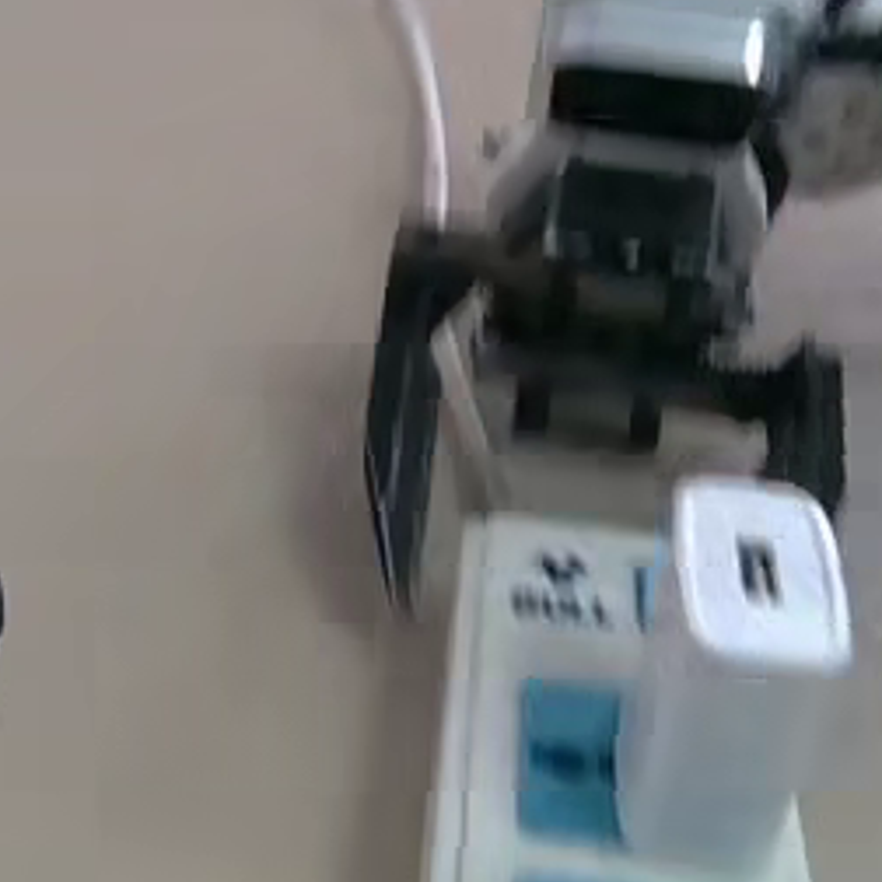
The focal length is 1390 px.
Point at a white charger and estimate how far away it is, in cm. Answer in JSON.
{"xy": [750, 642], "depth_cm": 18.5}
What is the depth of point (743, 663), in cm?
18.5
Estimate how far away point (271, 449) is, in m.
0.345
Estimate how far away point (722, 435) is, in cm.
34.7
